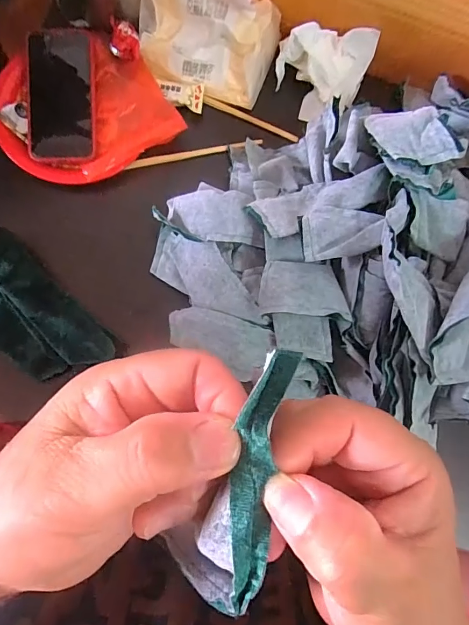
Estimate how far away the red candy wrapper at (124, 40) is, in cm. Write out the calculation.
Edge pixels: (123, 20), (123, 59)
Real size ≈ 4.1 cm
Size in the image = 59 - 20 = 39 px
Focal length ≈ 400 px
Distance from the camera = focal length · real size / size in the image = 400 · 4.1 / 39 = 42.1 cm
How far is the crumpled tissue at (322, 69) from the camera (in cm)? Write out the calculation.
Edge pixels: (275, 59), (372, 59)
Real size ≈ 10.9 cm
Size in the image = 372 - 275 = 97 px
Distance from the camera = focal length · real size / size in the image = 400 · 10.9 / 97 = 44.9 cm
